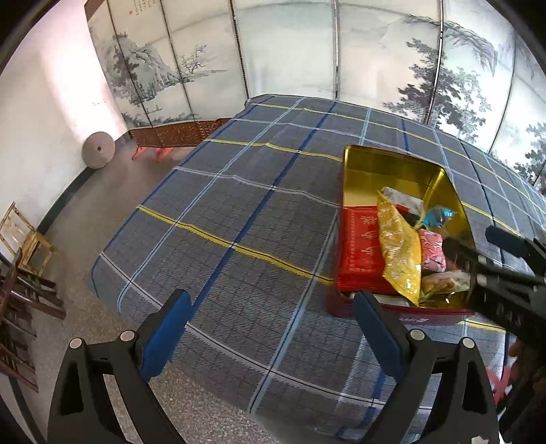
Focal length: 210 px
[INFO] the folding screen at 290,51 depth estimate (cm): 75
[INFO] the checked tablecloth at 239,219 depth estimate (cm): 28
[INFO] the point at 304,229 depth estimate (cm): 26
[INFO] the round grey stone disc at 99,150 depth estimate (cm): 174
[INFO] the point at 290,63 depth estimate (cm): 81
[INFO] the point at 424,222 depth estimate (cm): 21
